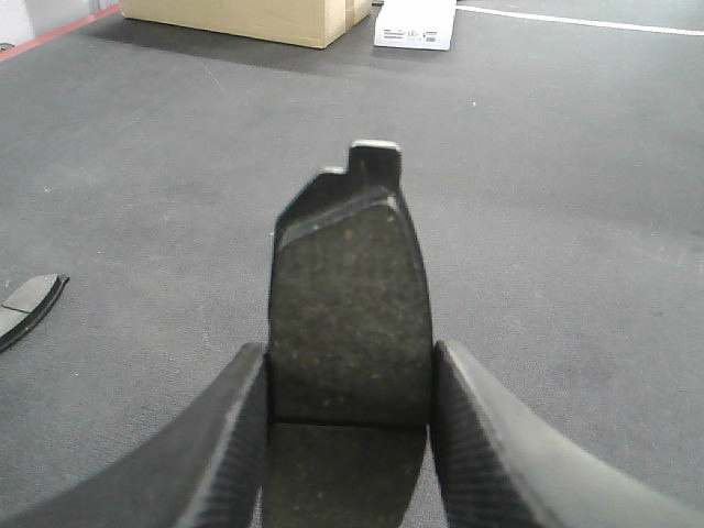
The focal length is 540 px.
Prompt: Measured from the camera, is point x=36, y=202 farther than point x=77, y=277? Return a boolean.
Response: true

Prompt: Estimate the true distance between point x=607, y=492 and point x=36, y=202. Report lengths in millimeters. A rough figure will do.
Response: approximately 670 mm

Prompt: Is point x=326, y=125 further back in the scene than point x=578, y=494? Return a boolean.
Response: true

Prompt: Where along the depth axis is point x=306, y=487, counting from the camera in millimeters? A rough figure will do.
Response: approximately 123 mm

